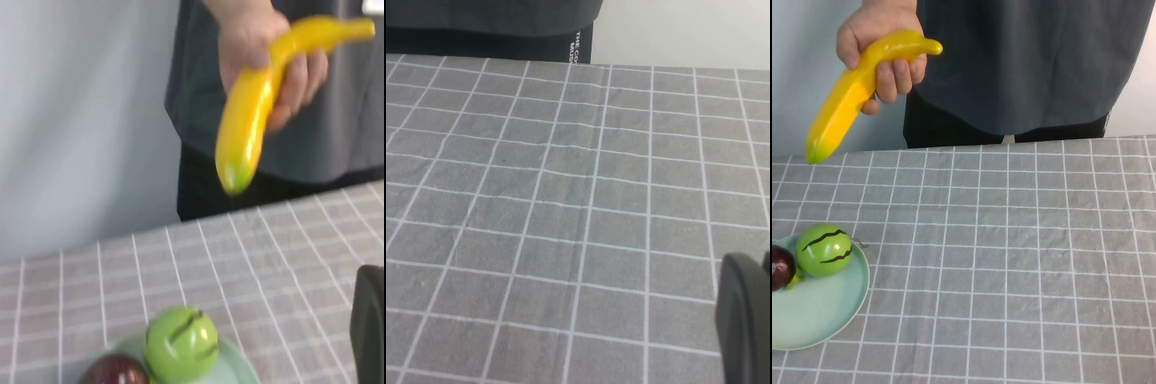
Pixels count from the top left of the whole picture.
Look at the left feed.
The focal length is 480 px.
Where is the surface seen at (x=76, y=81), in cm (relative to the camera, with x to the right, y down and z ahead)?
(-19.8, -19.1, 85.0)

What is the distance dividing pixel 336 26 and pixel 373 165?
44.9 centimetres

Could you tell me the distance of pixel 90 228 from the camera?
105.4cm

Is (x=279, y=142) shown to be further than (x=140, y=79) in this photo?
No

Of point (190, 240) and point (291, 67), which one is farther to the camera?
point (190, 240)

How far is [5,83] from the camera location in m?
0.821

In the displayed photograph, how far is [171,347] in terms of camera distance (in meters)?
0.466

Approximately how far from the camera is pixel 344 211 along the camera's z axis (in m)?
0.743

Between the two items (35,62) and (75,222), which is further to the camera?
(75,222)

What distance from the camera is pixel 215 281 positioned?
0.630 m

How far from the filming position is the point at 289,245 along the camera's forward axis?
0.683 metres

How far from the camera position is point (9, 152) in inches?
35.33

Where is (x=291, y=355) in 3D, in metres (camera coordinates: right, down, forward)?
(0.110, 0.182, 0.536)

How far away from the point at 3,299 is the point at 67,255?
0.328ft

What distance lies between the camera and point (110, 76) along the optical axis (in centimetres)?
85.9

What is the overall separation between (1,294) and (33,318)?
0.064 m

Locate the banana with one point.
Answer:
[251, 120]

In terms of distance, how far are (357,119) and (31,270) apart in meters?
0.512
